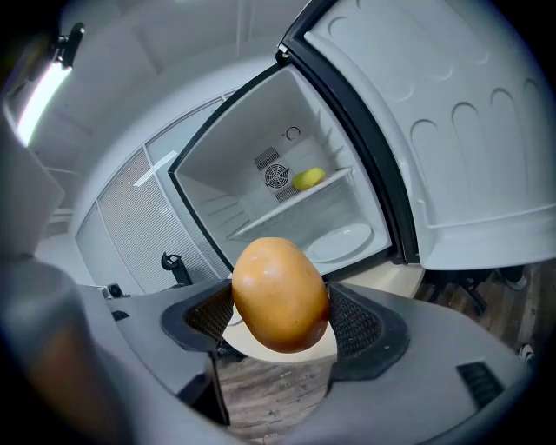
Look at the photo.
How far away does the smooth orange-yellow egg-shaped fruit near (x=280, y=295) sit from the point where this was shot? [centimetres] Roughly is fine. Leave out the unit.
7
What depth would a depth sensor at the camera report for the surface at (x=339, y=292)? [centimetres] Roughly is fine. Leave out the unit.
7
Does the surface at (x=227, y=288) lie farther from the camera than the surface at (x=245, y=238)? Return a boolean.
False
